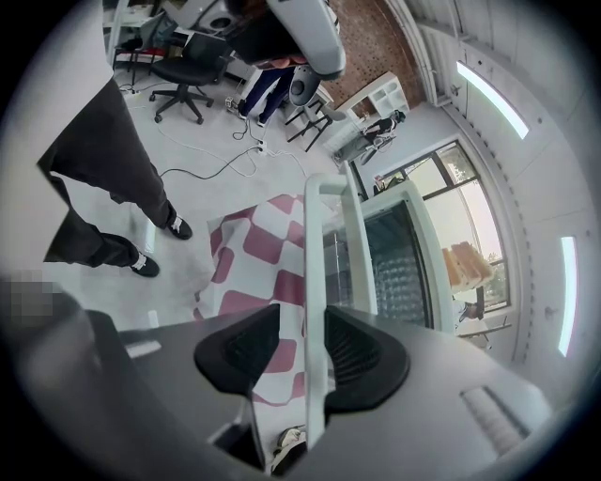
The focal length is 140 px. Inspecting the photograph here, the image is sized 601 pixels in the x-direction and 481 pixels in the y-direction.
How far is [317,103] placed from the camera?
1.690 metres

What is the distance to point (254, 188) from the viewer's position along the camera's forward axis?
1.164 metres

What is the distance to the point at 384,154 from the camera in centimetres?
274.3

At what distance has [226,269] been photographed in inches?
8.74

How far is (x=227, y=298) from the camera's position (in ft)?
0.676

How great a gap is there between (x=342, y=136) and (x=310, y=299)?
3120 mm

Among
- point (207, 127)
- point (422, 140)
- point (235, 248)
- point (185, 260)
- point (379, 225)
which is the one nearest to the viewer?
point (235, 248)

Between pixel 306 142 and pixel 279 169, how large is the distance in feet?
3.670

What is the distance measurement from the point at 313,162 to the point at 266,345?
89.95 inches

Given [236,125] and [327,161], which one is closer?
[236,125]

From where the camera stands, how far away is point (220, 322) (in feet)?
0.214

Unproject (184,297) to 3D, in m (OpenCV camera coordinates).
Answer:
(-0.654, 0.343, 0.605)

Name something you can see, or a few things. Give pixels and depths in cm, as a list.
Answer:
- handle (315,281): 10.4 cm

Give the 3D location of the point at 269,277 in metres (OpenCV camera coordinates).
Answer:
(-0.069, 0.085, 0.269)

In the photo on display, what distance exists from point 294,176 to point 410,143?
2.828 metres

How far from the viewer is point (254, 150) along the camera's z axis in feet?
4.251

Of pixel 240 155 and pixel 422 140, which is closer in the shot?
pixel 240 155

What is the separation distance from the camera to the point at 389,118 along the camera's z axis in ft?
7.189
